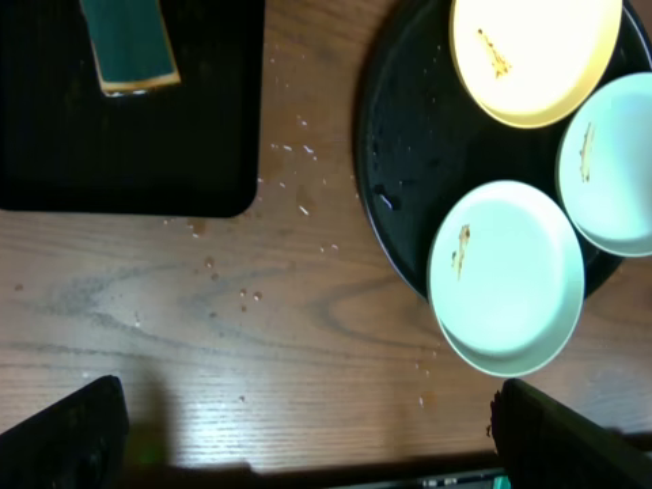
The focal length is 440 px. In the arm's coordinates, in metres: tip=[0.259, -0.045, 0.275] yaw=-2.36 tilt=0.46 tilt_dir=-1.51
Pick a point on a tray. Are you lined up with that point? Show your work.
Tray: at (435, 148)
Spot straight below the gripper: (200, 248)
Error right in the picture: about 0.213 m
Error up in the picture: about 0.088 m
Picture right, in the arm's axes = (cos(yaw), sin(yaw)) = (cos(-2.36), sin(-2.36)) = (-0.710, -0.704)
Picture up, in the arm's axes = (-sin(yaw), cos(yaw)) = (0.704, -0.710)
Move = error right * picture right + error up * picture up = 0.213 * (-0.710, -0.704) + 0.088 * (0.704, -0.710) = (-0.089, -0.212) m
Target = tip + move = (0.259, -0.045) + (-0.089, -0.212) = (0.170, -0.257) m
Length of the move = sqrt((-0.089)^2 + (-0.212)^2) = 0.230 m
Lined up (within 0.02 m)? 0.230 >= 0.02, so no
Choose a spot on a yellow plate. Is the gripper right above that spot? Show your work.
Yellow plate: at (534, 45)
Spot straight below the gripper: (200, 248)
Error right in the picture: about 0.313 m
Error up in the picture: about 0.189 m
Picture right, in the arm's axes = (cos(yaw), sin(yaw)) = (cos(-2.36), sin(-2.36)) = (-0.710, -0.704)
Picture up, in the arm's axes = (-sin(yaw), cos(yaw)) = (0.704, -0.710)
Move = error right * picture right + error up * picture up = 0.313 * (-0.710, -0.704) + 0.189 * (0.704, -0.710) = (-0.089, -0.355) m
Target = tip + move = (0.259, -0.045) + (-0.089, -0.355) = (0.170, -0.400) m
Length of the move = sqrt((-0.089)^2 + (-0.355)^2) = 0.366 m
Lined up (within 0.02 m)? 0.366 >= 0.02, so no
